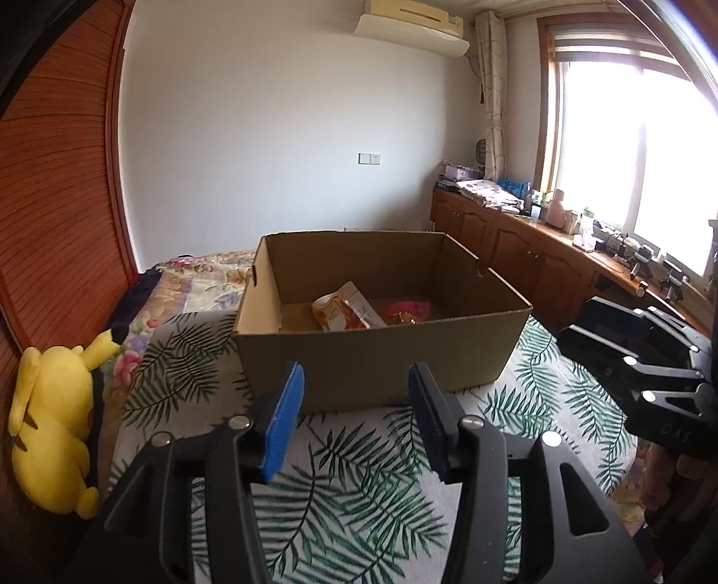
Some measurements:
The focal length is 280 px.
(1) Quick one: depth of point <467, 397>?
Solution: around 12.1 inches
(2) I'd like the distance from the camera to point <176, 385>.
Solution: around 11.3 inches
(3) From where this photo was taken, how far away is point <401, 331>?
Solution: around 9.0 inches
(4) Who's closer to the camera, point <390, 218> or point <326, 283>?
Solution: point <326, 283>
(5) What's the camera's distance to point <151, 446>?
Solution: around 2.3 inches
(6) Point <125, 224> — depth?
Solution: around 56.3 inches
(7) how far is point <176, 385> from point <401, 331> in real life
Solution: around 11.3 inches
